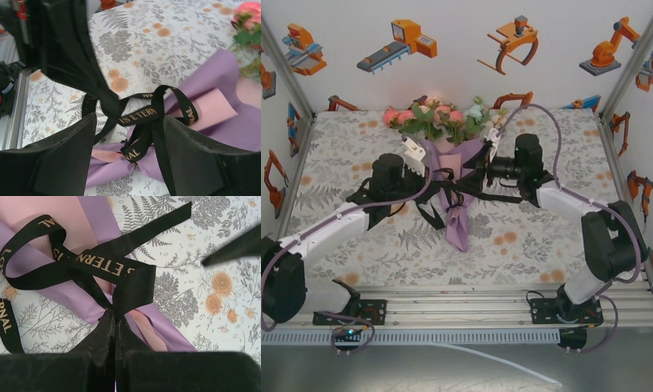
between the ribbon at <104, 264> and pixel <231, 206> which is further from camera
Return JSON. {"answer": "pixel <231, 206>"}
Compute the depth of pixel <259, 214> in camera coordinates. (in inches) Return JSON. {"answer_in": 17.4}
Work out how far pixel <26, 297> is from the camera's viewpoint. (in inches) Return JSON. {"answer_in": 10.5}
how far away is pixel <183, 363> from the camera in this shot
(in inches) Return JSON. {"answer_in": 1.3}
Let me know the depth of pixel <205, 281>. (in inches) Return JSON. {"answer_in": 14.4}
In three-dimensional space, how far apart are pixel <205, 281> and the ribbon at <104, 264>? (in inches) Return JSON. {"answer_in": 9.2}
